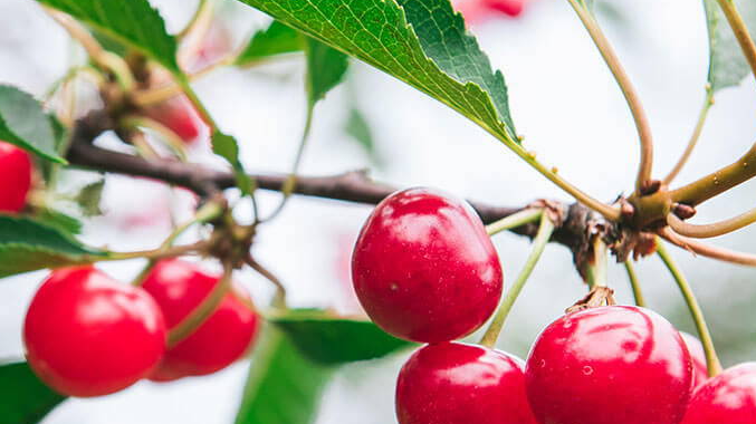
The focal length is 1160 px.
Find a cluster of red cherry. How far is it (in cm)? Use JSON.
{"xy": [563, 385], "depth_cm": 13.6}
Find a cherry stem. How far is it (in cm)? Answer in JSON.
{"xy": [518, 282], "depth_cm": 14.9}
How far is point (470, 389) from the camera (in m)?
0.145
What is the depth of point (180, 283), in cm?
19.2
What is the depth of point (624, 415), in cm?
13.4
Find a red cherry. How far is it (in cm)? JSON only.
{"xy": [609, 381], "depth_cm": 13.4}
